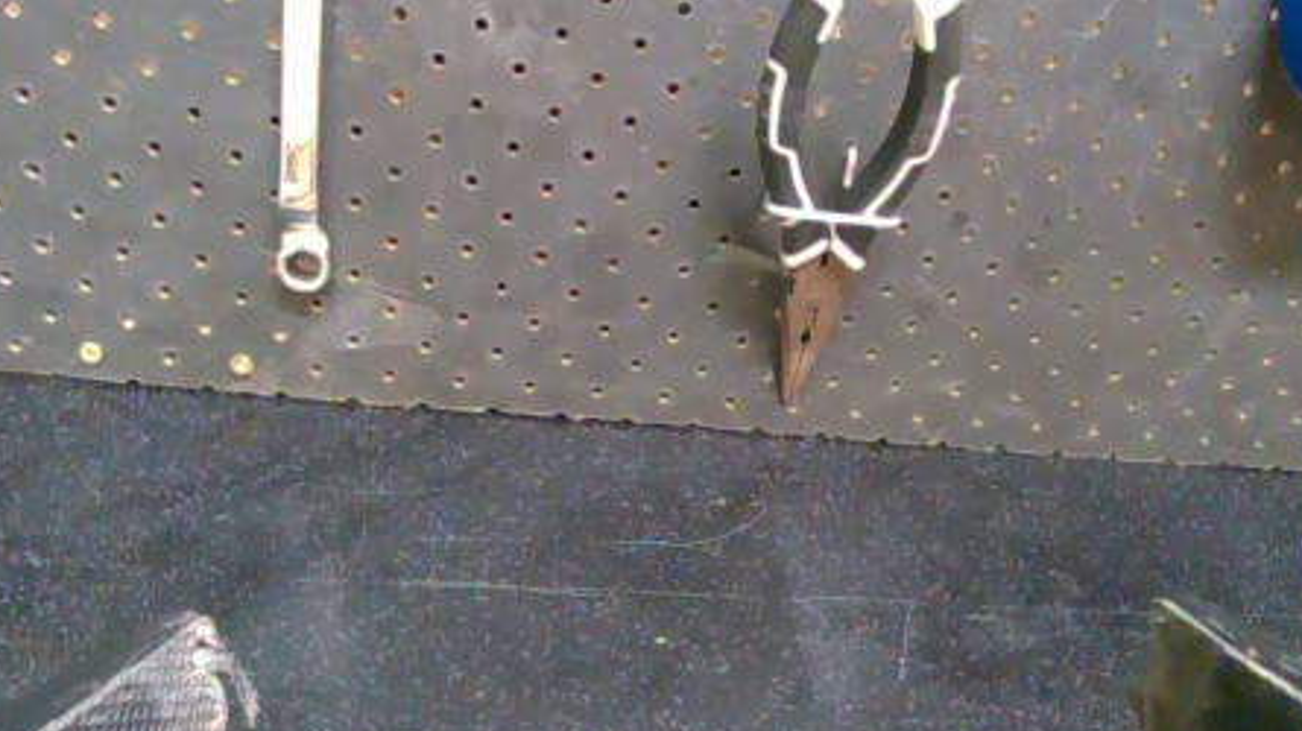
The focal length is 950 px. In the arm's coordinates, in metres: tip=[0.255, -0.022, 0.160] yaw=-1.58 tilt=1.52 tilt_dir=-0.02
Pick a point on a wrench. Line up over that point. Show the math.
Wrench: pixel (302, 36)
Where the gripper would land: below the image
Offset right in the image ≈ -0.122 m
Offset up in the image ≈ 0.241 m
Image right, in the arm's axes = (cos(yaw), sin(yaw)) = (cos(-1.58), sin(-1.58)) = (-0.009, -1.000)
Image up, in the arm's axes = (-sin(yaw), cos(yaw)) = (1.000, -0.009)
Move = offset right · image right + offset up · image up = -0.122 · (-0.009, -1.000) + 0.241 · (1.000, -0.009) = (0.242, 0.120) m
Goal = tip + move = (0.255, -0.022) + (0.242, 0.120) = (0.497, 0.098) m
Distance to move = √(0.242² + 0.120²) = 0.270 m
Lined up before the move (within 0.02 m)? 0.270 ≥ 0.02, so no
